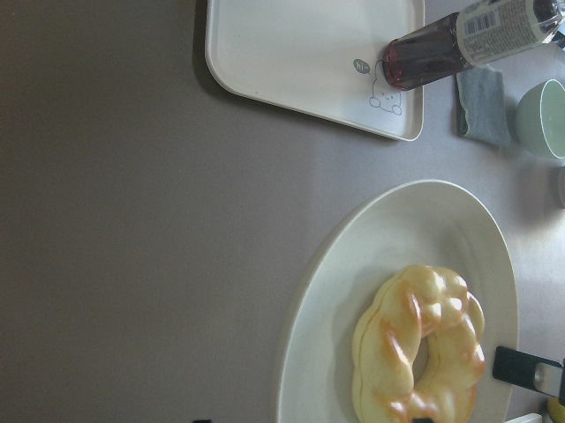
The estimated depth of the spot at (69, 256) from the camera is 29.9 cm.
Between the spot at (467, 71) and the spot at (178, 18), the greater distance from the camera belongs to the spot at (467, 71).
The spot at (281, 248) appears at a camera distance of 41.2 cm.
